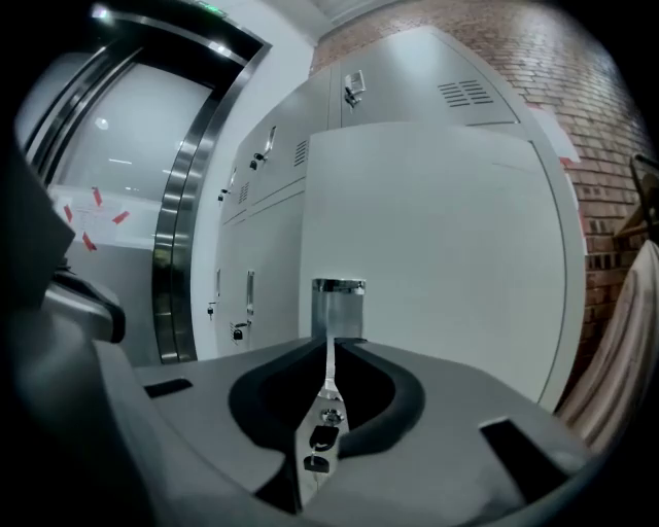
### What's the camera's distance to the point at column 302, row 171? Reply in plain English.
The point at column 302, row 171 sits about 271 mm away.

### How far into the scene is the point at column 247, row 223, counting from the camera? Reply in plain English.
Roughly 393 mm from the viewpoint.

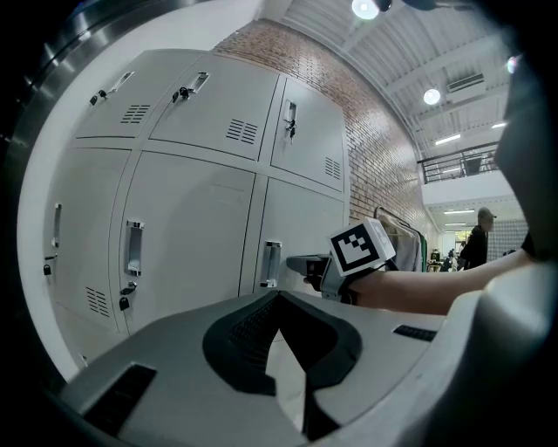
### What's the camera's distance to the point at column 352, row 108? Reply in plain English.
The point at column 352, row 108 sits about 1185 mm away.

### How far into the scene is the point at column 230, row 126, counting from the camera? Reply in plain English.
Roughly 255 mm from the viewpoint.

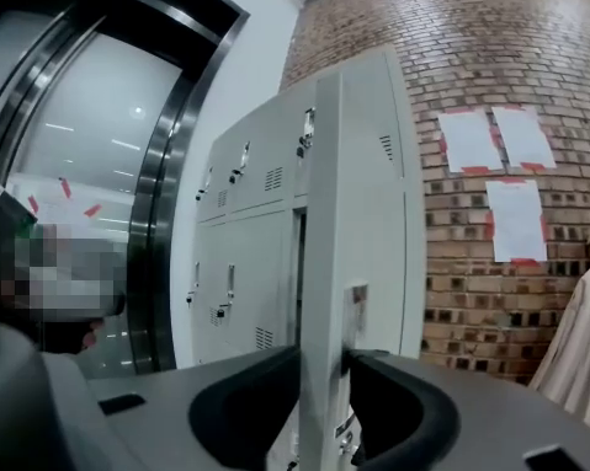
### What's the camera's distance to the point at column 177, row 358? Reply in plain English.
The point at column 177, row 358 sits about 709 mm away.

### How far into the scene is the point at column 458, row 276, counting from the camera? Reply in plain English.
Roughly 483 mm from the viewpoint.

